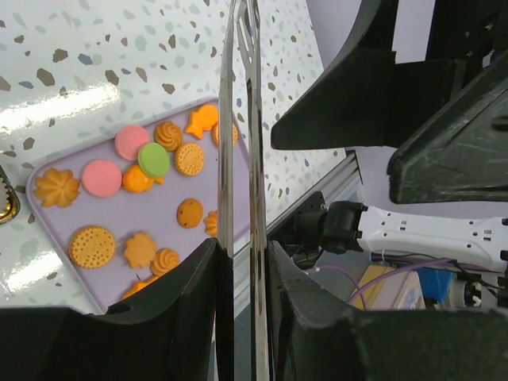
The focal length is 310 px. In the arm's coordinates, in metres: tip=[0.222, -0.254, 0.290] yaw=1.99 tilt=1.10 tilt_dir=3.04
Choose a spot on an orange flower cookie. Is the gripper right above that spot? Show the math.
Orange flower cookie: at (57, 186)
Going straight down, the gripper lands at: (75, 222)
Offset right in the picture: about -0.020 m
Offset up in the picture: about 0.038 m
Picture right, in the arm's axes = (cos(yaw), sin(yaw)) = (cos(1.99), sin(1.99)) = (-0.407, 0.913)
Picture up, in the arm's axes = (-sin(yaw), cos(yaw)) = (-0.913, -0.407)
Move = offset right * picture right + offset up * picture up = -0.020 * (-0.407, 0.913) + 0.038 * (-0.913, -0.407) = (-0.027, -0.034) m
New position = tip + move = (0.222, -0.254) + (-0.027, -0.034) = (0.195, -0.288) m
Length of the move = sqrt((-0.027)^2 + (-0.034)^2) = 0.043 m
Lined up (within 0.02 m)? 0.043 >= 0.02, so no
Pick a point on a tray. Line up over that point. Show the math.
Tray: at (125, 213)
Going straight down, the gripper lands at: (75, 222)
Offset right in the picture: about 0.056 m
Offset up in the picture: about 0.009 m
Picture right, in the arm's axes = (cos(yaw), sin(yaw)) = (cos(1.99), sin(1.99)) = (-0.407, 0.913)
Picture up, in the arm's axes = (-sin(yaw), cos(yaw)) = (-0.913, -0.407)
Move = offset right * picture right + offset up * picture up = 0.056 * (-0.407, 0.913) + 0.009 * (-0.913, -0.407) = (-0.031, 0.047) m
New position = tip + move = (0.222, -0.254) + (-0.031, 0.047) = (0.191, -0.207) m
Length of the move = sqrt((-0.031)^2 + 0.047^2) = 0.056 m
Lined up before the move (within 0.02 m)? 0.056 >= 0.02, so no
